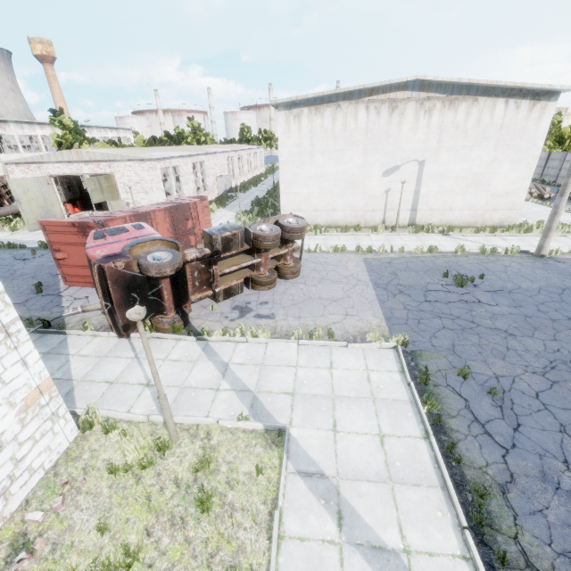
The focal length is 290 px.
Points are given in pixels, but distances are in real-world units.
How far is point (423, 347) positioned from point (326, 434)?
4437 mm

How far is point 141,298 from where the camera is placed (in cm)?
936

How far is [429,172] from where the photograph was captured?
1889 cm

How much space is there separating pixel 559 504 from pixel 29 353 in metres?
9.96

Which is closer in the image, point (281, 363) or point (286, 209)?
point (281, 363)

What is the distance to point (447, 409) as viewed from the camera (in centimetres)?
682

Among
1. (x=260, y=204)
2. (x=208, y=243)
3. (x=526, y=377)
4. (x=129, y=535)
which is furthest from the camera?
(x=260, y=204)

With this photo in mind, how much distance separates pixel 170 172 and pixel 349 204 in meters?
15.3

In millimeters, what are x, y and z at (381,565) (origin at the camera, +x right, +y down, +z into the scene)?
(1455, 4244, 4332)

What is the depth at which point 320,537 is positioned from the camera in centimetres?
469

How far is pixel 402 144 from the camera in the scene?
60.2 ft

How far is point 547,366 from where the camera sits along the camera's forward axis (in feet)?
26.3

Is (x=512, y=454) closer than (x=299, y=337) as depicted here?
Yes

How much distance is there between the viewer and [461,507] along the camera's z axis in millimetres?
5016

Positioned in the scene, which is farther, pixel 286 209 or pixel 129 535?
pixel 286 209

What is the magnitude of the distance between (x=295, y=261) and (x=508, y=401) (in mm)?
9377

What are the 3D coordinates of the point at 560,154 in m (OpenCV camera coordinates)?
(34.98, -16.61, 36.28)

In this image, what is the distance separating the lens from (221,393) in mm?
7473

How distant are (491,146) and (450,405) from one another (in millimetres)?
18276

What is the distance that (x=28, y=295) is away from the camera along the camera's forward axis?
12773 millimetres

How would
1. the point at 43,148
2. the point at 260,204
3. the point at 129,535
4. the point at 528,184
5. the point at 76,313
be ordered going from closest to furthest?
1. the point at 129,535
2. the point at 76,313
3. the point at 528,184
4. the point at 260,204
5. the point at 43,148

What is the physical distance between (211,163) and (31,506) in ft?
110

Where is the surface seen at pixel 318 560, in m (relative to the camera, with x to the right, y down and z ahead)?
(0.51, 4.27, 4.43)
